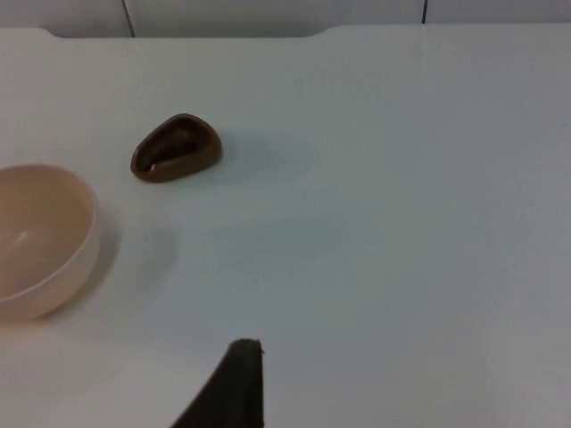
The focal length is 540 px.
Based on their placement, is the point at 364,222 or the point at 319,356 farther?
the point at 364,222

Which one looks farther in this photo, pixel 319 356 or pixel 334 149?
pixel 334 149

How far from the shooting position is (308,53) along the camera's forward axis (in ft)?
2.280

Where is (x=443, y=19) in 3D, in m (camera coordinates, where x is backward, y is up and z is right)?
(-0.727, 0.279, 0.211)

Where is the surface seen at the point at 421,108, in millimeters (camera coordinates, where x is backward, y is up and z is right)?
(-611, 136, 153)

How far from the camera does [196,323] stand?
0.447 meters

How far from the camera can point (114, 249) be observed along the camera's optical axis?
502 millimetres

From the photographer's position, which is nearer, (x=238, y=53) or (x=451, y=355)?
(x=451, y=355)

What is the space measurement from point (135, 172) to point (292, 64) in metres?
0.258

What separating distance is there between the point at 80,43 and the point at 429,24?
466mm

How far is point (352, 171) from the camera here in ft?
1.810

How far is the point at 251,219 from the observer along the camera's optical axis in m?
0.516

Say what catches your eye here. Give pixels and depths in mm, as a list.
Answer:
- cup (177, 148): 556 mm
- bowl (36, 242): 510 mm

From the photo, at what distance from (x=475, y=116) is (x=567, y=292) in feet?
0.762

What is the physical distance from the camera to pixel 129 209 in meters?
0.534

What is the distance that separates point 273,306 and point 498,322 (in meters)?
0.179

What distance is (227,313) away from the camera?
1.478ft

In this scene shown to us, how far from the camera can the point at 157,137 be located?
552 mm
